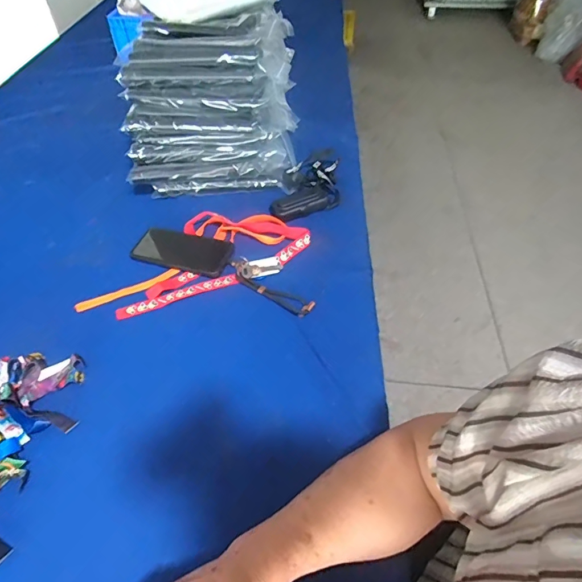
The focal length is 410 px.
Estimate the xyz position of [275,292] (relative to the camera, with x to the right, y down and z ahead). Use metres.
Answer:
(-0.025, 0.003, 0.635)

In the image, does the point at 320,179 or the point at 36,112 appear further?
the point at 36,112

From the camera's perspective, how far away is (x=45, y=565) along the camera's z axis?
403 millimetres

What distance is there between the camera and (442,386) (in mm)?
1387

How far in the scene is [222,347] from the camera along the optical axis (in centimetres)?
56.3

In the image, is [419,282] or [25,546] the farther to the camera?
[419,282]

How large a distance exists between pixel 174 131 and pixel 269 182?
0.656ft

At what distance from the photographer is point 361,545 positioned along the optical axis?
1.206 feet

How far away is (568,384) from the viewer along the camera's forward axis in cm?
23.4

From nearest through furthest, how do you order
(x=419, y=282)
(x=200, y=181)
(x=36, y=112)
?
(x=200, y=181) → (x=36, y=112) → (x=419, y=282)

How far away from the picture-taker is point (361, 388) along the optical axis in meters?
0.53

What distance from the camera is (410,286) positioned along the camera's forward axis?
1654 mm

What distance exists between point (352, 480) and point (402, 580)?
12.6 centimetres

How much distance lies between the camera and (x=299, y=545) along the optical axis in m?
0.35

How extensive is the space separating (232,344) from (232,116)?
439 millimetres

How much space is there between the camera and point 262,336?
0.58 m

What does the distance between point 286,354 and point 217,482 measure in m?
0.18

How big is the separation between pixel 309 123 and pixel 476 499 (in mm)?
898

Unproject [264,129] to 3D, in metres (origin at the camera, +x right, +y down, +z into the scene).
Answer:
(-0.050, -0.301, 0.762)

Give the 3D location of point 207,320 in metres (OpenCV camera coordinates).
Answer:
(-0.123, 0.044, 0.593)

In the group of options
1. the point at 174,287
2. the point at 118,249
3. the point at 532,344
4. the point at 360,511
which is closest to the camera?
the point at 360,511

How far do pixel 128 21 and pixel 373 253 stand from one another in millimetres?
1164

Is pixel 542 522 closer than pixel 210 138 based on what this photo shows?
Yes
